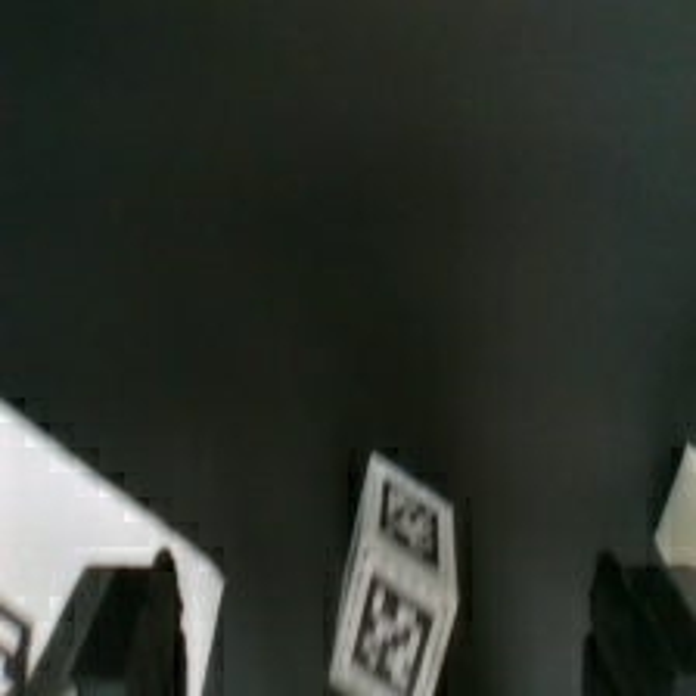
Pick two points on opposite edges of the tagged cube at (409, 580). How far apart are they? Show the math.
Actual span ≈ 3.2 cm
Opposite edges: (347, 571), (454, 588)
Span in the image = sqrt((454 - 347)^2 + (588 - 571)^2) = 108 px
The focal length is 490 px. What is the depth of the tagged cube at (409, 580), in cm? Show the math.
Depth = focal length * actual span / span in the image = 490 * 3.2 / 108 = 14.5 cm
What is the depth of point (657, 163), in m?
0.15
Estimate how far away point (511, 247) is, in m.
0.16
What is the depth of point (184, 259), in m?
0.17
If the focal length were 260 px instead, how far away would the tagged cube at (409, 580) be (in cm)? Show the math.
Depth = focal length * actual span / span in the image = 260 * 3.2 / 108 = 7.7 cm
